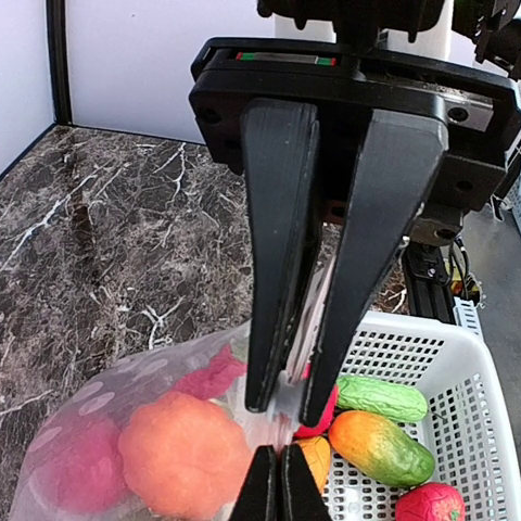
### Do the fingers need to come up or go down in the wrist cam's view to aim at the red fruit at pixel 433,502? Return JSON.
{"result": "down"}

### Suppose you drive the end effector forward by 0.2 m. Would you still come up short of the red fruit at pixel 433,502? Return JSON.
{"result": false}

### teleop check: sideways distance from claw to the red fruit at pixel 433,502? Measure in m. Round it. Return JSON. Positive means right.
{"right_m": 0.14}

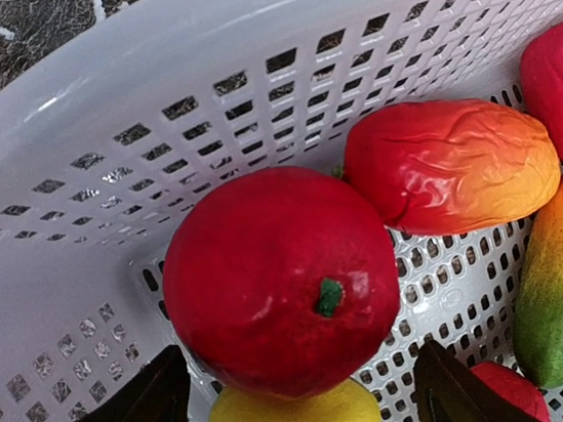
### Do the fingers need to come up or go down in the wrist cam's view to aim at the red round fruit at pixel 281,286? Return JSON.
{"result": "up"}

